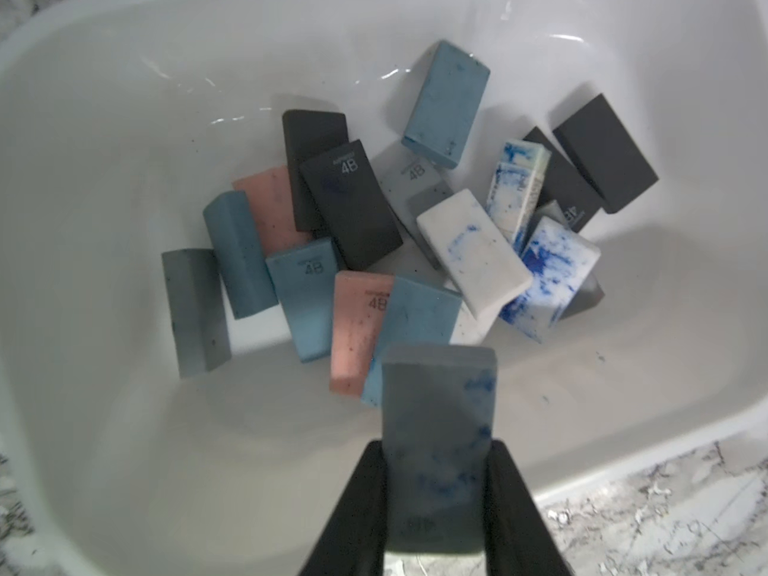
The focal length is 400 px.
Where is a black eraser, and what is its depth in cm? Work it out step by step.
Location: (338, 174)
Edge pixels: (328, 150), (376, 261)
Size in the image = √((376 - 328)² + (261 - 150)²) = 121 px
True size ≈ 4.3 cm
Distance from the camera = focal length × true size / size in the image = 400 × 4.3 / 121 = 14.2 cm
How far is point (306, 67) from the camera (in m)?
0.15
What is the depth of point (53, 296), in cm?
11.6
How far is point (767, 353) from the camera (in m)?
0.13
